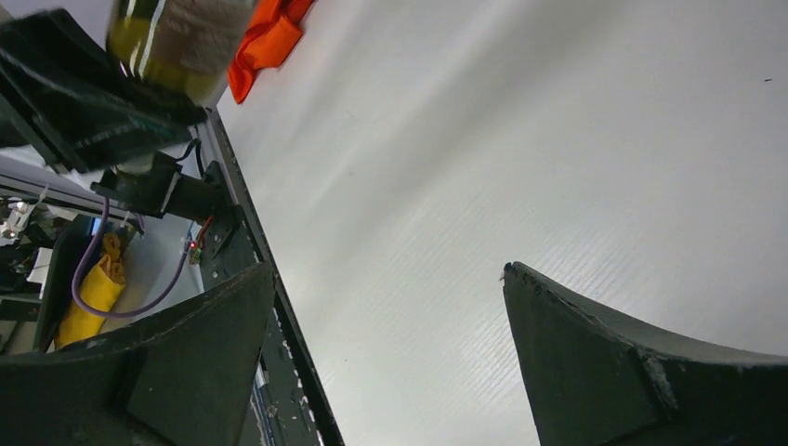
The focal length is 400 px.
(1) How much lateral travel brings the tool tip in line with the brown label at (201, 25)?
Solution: Left: 11.7 cm.
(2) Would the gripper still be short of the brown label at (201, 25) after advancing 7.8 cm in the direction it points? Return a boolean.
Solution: True
